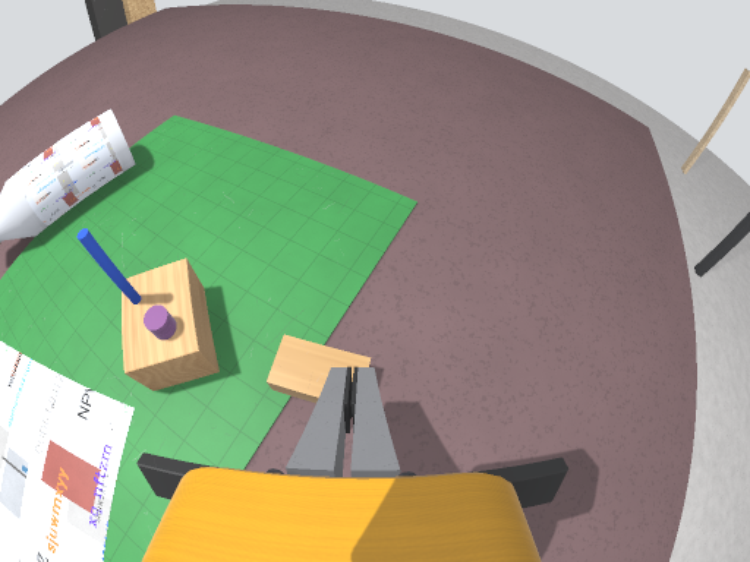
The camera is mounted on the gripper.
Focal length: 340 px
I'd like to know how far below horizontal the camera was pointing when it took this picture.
About 57 degrees
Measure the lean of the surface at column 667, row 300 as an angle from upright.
About 90 degrees
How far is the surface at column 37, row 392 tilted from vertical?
About 90 degrees
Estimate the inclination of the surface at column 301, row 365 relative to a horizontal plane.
About 0 degrees
